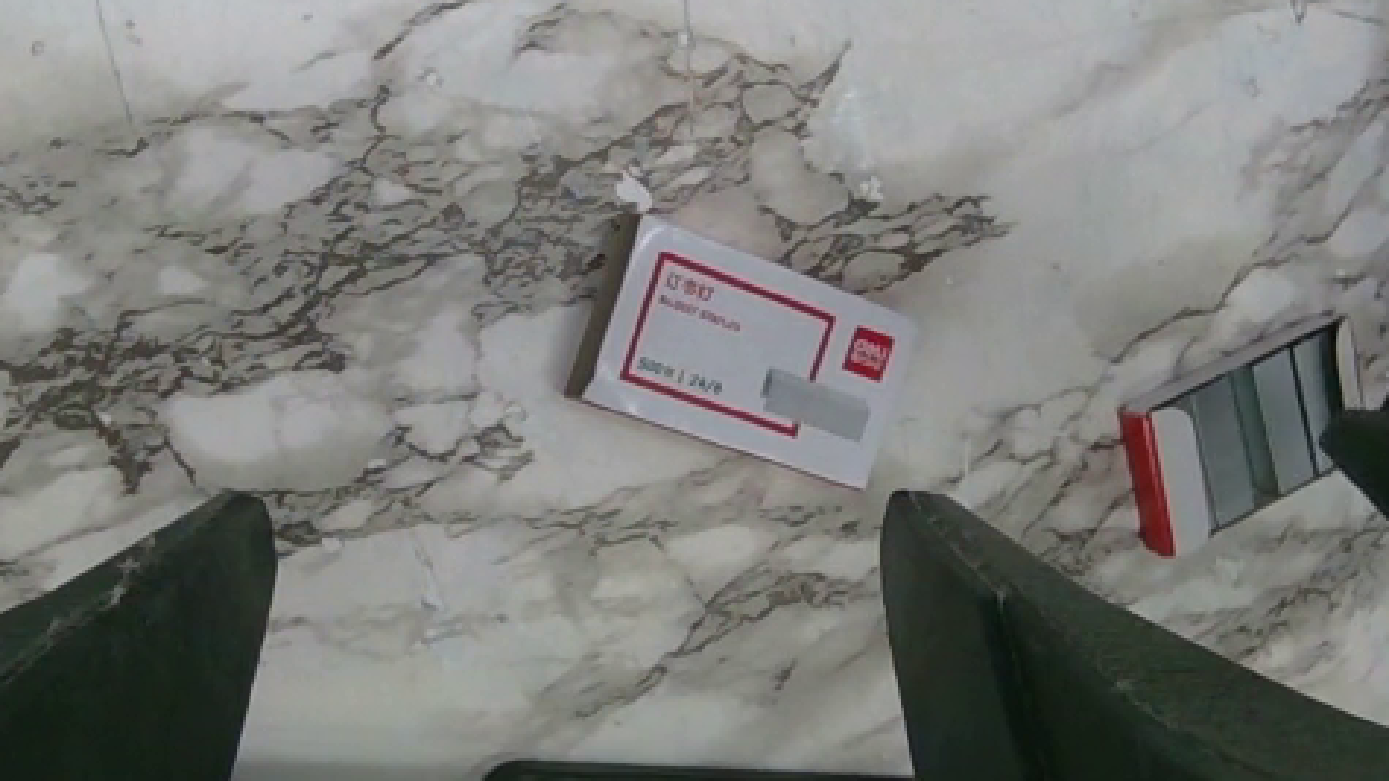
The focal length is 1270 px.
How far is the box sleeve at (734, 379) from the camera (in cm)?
25.8
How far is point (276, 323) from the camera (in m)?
0.234
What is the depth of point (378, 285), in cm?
24.1
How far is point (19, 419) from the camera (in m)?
0.221
